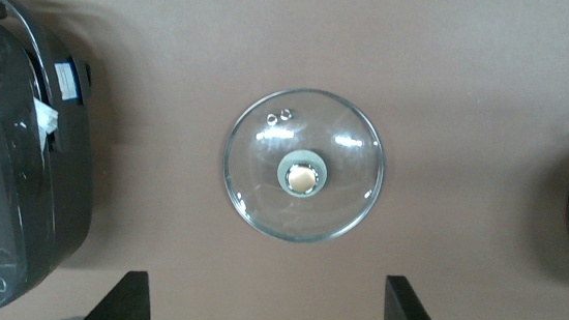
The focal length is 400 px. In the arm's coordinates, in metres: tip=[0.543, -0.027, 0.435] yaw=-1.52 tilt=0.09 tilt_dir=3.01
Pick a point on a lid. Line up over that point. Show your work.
Lid: at (304, 166)
Spot straight below the gripper: (290, 134)
Error right in the image ~ 0.019 m
Error up in the image ~ -0.038 m
Image right, in the arm's axes = (cos(yaw), sin(yaw)) = (cos(-1.52), sin(-1.52)) = (0.051, -0.999)
Image up, in the arm's axes = (-sin(yaw), cos(yaw)) = (0.999, 0.051)
Move = error right * image right + error up * image up = 0.019 * (0.051, -0.999) + (-0.038) * (0.999, 0.051) = (-0.037, -0.021) m
New position = tip + move = (0.543, -0.027) + (-0.037, -0.021) = (0.506, -0.048) m
Length of the move = sqrt((-0.037)**2 + (-0.021)**2) = 0.043 m
Already lined up (within 0.02 m)? 0.043 >= 0.02, so no
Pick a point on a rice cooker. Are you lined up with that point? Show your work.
Rice cooker: at (16, 182)
Spot straight below the gripper: (290, 134)
Error right in the image ~ -0.290 m
Error up in the image ~ -0.018 m
Image right, in the arm's axes = (cos(yaw), sin(yaw)) = (cos(-1.52), sin(-1.52)) = (0.051, -0.999)
Image up, in the arm's axes = (-sin(yaw), cos(yaw)) = (0.999, 0.051)
Move = error right * image right + error up * image up = -0.290 * (0.051, -0.999) + (-0.018) * (0.999, 0.051) = (-0.033, 0.289) m
New position = tip + move = (0.543, -0.027) + (-0.033, 0.289) = (0.510, 0.262) m
Length of the move = sqrt((-0.033)**2 + 0.289**2) = 0.291 m
Lined up (within 0.02 m)? 0.291 >= 0.02, so no
